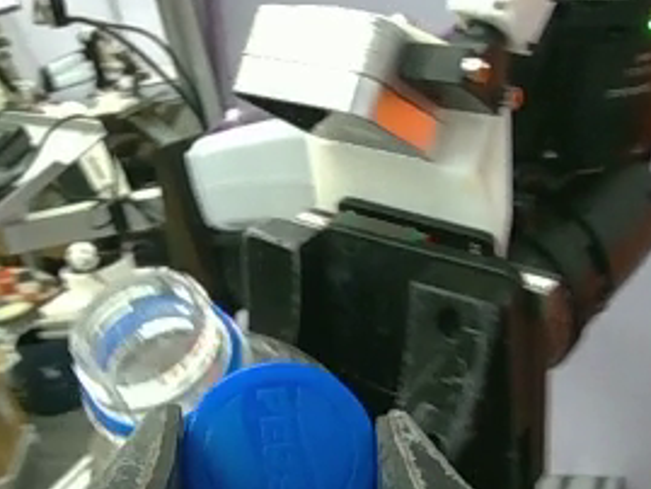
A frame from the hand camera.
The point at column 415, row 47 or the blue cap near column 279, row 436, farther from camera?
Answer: the point at column 415, row 47
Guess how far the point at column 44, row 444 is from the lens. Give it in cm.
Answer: 294.5 cm
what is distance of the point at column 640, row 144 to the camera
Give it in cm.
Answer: 28.7 cm
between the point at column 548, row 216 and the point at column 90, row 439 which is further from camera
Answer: the point at column 90, row 439
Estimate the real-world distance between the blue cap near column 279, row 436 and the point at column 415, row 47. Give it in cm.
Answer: 10.9 cm
